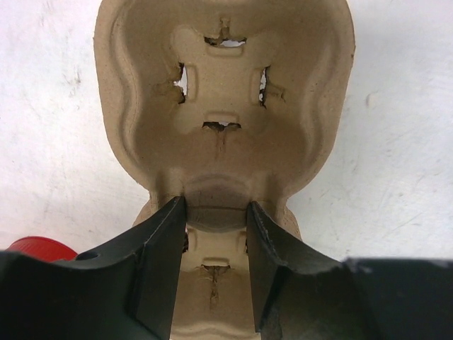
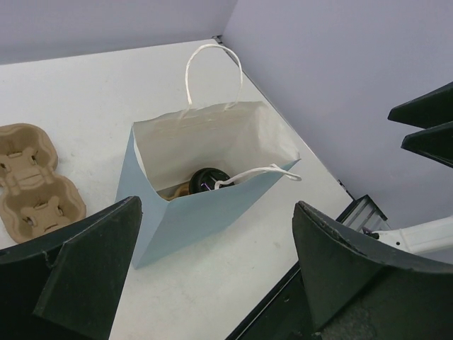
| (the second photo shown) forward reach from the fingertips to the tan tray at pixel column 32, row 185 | 6.7 inches |
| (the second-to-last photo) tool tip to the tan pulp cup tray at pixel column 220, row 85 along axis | 2.0 inches |
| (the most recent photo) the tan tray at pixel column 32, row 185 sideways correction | 11.7 inches left |
